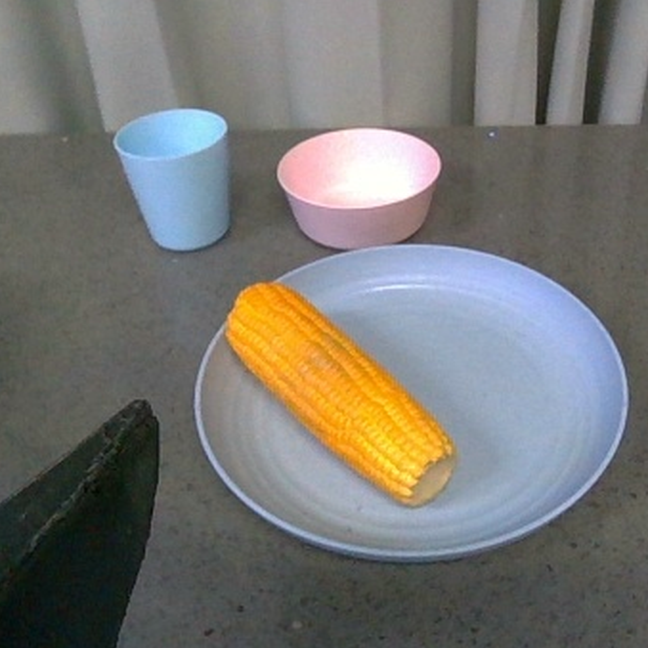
The corn measures 1.8 inches across.
The real-world distance between the plate located at (490, 343) and the corn located at (337, 390) is approximately 4.7 inches.
